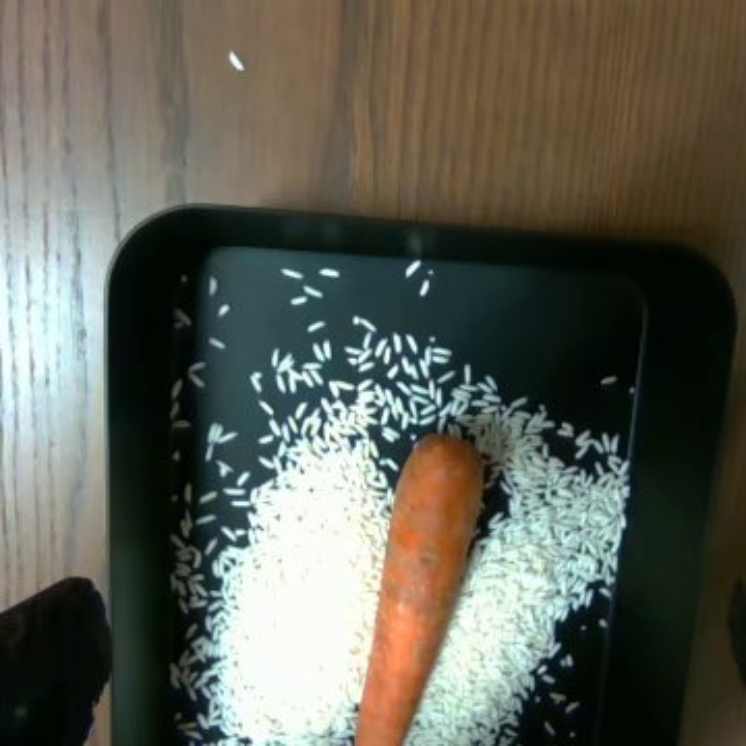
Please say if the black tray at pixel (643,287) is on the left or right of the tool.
Right, as far as I can tell.
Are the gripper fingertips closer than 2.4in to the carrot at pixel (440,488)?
no
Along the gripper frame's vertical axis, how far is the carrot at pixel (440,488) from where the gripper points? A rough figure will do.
Go 2in down.
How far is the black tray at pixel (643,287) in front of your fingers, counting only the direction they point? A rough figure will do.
Roughly 6in ahead of the tips.
